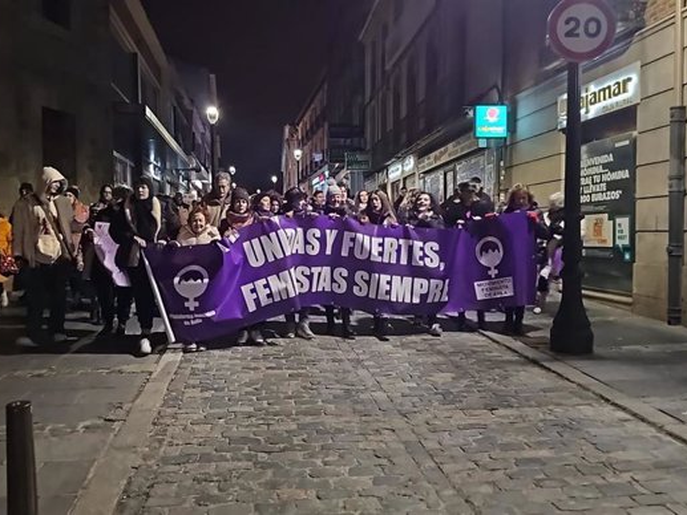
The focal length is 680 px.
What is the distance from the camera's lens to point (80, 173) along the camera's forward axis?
1807 cm

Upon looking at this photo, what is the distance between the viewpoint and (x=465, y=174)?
2023 centimetres

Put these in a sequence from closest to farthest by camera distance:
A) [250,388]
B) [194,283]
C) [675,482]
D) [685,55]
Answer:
[675,482], [250,388], [194,283], [685,55]

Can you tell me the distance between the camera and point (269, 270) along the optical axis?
848cm

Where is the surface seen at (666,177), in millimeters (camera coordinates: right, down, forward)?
(4530, -1130, 9853)

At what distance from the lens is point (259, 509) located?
3.77 meters

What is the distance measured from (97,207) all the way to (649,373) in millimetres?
8305

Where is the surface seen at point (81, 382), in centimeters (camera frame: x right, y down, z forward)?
(-251, 120, 644)

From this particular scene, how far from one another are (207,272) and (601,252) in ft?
23.3

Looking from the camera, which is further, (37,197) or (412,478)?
(37,197)

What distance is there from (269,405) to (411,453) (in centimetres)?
155

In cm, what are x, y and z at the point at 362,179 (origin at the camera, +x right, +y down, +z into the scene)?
(115, -489, 4320)

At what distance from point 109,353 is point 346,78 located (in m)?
44.1

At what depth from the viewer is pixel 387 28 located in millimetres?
33766

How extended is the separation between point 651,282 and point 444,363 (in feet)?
14.4

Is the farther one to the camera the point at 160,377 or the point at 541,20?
the point at 541,20

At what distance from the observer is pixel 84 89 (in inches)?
716

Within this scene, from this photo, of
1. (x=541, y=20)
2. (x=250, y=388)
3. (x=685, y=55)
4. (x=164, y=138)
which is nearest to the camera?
(x=250, y=388)

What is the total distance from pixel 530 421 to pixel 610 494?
1391 mm

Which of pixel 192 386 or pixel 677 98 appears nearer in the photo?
pixel 192 386

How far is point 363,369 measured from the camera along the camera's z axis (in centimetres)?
710

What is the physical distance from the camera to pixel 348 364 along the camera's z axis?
24.1ft

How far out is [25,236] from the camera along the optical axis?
8.05m
